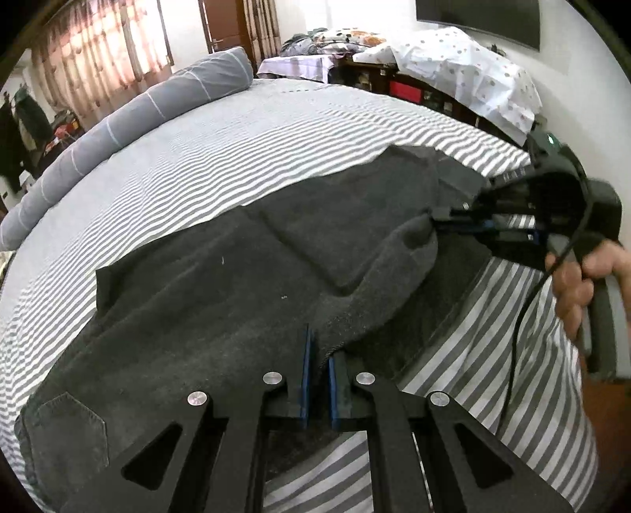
Question: Which one is farther, camera-wise: the spot at <115, 201> or the spot at <477, 362>? Use a full sentence.
Answer: Seen from the camera, of the spot at <115, 201> and the spot at <477, 362> the further one is the spot at <115, 201>.

Question: Now determine: the spot at <368, 84> or the spot at <512, 219>, which is farther from the camera? Use a full sentence.
Answer: Ranking the spot at <368, 84> and the spot at <512, 219> by depth, the farther comes out as the spot at <368, 84>.

Question: Give the 3D distance separating the spot at <477, 362> and the spot at <115, 201>. Use millimeters. No need to be exact. Use a full sentence.
Answer: Going straight from the spot at <477, 362> to the spot at <115, 201> covers 586 millimeters.

Question: camera to the spot at <468, 162> distance pls
Use millimeters. No need to be exact. Use a full sentence.
Answer: The camera sees the spot at <468, 162> at a depth of 302 millimeters.

Question: What depth would a depth sensor at the camera report for the spot at <167, 264>, in millimeters? No need to be exact. Use a full sentence.
Answer: The spot at <167, 264> lies at roughly 206 millimeters from the camera.

Question: Find the distance between the spot at <468, 162> and the spot at <272, 219>. Use millimeters. No need to be exact. Use a full sentence.
Answer: distance from the spot at <468, 162> to the spot at <272, 219> is roughly 315 millimeters

Question: From the camera, how far is the spot at <272, 219>, in millimeters? No need to be exact. Use a full sentence.
Answer: Along the camera's viewing axis, the spot at <272, 219> is 232 millimeters out.

